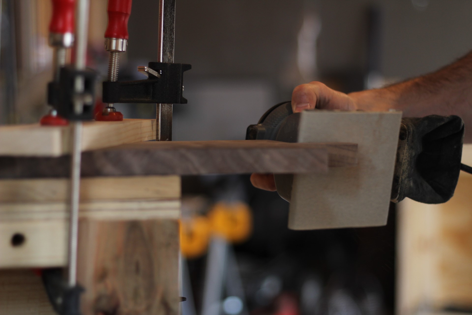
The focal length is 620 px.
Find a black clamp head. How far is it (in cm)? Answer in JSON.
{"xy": [151, 87], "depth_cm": 67.6}
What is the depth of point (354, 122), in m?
0.58
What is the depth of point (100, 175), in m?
0.52
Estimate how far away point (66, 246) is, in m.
0.52
